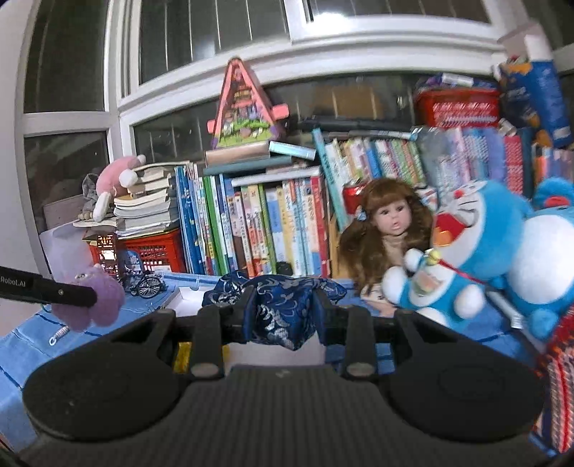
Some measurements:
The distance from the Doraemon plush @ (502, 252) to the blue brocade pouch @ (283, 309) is 28.7 cm.
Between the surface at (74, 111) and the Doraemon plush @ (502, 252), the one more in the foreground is the Doraemon plush @ (502, 252).
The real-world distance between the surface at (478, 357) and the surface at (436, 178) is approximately 53.8 cm.
